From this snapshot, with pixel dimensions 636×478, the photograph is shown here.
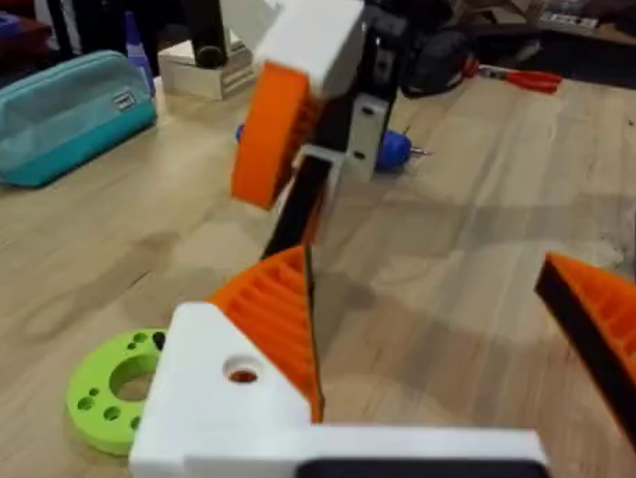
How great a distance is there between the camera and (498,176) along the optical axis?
23.63 inches

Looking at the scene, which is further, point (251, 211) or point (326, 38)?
point (251, 211)

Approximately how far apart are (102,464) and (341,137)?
24.3 cm

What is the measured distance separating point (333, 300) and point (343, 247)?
0.073m

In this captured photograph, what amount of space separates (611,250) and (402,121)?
0.327m

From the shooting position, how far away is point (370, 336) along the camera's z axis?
39.1 cm

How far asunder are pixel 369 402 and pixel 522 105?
1.968ft

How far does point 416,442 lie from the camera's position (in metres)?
0.081

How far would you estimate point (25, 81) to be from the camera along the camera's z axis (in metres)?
0.543

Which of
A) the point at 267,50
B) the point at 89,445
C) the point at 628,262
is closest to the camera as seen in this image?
the point at 267,50

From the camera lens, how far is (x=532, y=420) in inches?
13.28

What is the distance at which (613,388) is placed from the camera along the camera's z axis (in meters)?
0.130

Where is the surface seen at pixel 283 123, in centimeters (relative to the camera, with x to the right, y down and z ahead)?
(-1.4, -4.6, 20.1)

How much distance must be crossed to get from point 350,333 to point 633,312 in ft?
0.883

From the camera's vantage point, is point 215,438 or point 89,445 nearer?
point 215,438

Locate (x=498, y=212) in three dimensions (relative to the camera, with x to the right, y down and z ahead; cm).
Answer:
(19.0, -2.8, 53.7)

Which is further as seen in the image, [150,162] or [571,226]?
[150,162]

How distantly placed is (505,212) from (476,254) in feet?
0.286

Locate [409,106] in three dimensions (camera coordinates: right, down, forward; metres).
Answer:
(0.136, -0.196, 0.759)

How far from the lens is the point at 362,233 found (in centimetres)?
49.8

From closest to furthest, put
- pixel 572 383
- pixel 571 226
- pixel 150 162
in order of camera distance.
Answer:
pixel 572 383, pixel 571 226, pixel 150 162

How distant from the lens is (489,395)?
0.351 meters

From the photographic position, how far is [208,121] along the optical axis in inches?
27.39
